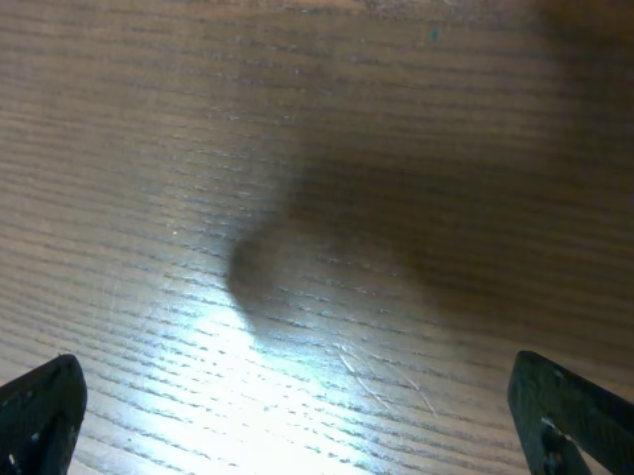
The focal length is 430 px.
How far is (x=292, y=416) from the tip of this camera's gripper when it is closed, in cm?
5.0

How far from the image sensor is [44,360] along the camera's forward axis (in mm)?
149

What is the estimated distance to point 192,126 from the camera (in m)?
0.138

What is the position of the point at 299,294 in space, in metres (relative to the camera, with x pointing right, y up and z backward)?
(-0.006, -0.018, -0.136)

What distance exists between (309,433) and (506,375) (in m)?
0.063

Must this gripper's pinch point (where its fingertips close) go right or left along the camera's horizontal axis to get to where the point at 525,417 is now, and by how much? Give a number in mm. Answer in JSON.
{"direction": "right", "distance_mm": 50}

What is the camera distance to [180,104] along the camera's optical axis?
0.453 ft

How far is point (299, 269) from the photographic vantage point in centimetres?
13.6

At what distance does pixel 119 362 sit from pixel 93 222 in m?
0.050

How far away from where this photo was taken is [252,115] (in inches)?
5.32

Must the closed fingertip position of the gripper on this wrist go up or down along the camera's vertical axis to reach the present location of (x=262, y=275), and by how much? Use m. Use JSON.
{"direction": "up", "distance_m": 0.022}

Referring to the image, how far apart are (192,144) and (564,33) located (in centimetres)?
11.4

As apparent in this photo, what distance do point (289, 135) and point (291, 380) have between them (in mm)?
78

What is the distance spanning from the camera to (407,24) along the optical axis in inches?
5.03

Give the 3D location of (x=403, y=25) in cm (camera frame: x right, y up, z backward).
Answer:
(2.5, 6.3, -12.8)

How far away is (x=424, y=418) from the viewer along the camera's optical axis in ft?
0.437

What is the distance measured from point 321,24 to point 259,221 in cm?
6.4

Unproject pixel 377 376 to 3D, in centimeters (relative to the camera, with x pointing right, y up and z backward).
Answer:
(1.8, -4.3, -13.4)

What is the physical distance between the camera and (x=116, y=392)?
146 mm

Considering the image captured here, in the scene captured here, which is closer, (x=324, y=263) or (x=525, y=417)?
(x=525, y=417)

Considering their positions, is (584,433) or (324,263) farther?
(324,263)

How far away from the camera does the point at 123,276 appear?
144 mm

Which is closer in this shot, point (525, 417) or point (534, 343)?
point (525, 417)

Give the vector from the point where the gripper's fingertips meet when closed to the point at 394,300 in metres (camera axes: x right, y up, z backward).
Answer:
(0.030, 0.015, -0.038)

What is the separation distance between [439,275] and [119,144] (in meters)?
0.113
